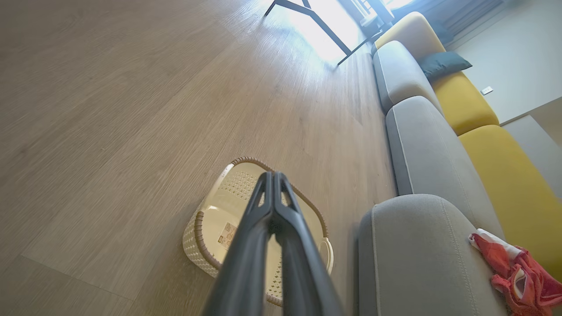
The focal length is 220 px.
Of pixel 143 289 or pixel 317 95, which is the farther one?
pixel 317 95

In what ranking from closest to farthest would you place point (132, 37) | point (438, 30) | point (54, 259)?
point (54, 259), point (132, 37), point (438, 30)

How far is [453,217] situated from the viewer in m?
0.594

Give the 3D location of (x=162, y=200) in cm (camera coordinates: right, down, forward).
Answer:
(-25.6, 11.0, 46.8)

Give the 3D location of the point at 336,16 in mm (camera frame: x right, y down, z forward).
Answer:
(667, -1551, 2427)

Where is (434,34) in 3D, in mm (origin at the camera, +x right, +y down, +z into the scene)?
(1743, -1308, 2306)

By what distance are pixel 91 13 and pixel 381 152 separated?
1.521 meters

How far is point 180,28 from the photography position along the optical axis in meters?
0.747

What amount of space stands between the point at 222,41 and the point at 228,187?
64.5 centimetres

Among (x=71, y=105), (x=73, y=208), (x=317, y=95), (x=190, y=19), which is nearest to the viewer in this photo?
(x=73, y=208)

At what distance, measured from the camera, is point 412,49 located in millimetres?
2432

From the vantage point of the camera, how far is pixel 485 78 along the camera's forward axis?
216.9cm

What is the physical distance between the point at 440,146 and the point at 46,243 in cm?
156.1

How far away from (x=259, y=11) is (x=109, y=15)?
82.1cm

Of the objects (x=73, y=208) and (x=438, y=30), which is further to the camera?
(x=438, y=30)

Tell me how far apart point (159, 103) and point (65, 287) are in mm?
428

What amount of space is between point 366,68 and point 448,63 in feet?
2.805

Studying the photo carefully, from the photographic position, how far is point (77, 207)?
373mm

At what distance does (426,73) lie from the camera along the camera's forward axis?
7.319ft

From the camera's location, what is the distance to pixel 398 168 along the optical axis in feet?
4.333

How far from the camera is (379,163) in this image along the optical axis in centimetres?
129.8

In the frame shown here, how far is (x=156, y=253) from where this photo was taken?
16.39 inches

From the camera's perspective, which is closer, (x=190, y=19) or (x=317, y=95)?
(x=190, y=19)
